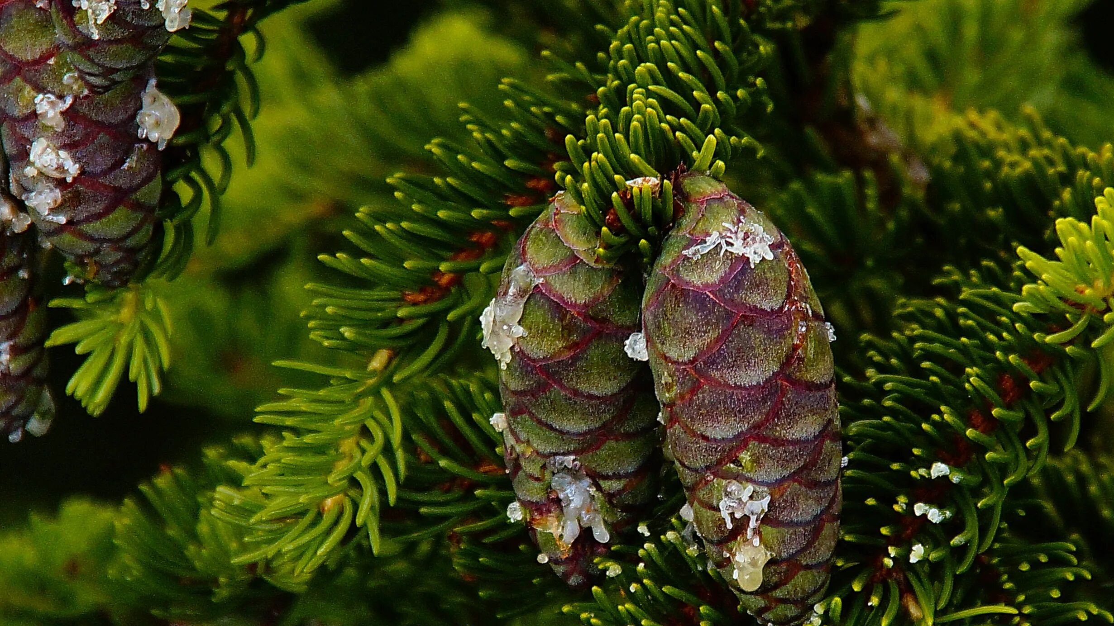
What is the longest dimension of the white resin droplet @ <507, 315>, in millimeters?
Approximately 11 millimeters.
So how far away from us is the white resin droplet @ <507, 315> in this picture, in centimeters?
It's about 19.2 centimeters away.
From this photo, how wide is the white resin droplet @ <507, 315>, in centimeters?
Close to 0.6 centimeters.
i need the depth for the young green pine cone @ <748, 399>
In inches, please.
7.3 inches, roughly.
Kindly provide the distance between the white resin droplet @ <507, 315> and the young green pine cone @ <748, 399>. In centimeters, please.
About 3.1 centimeters.
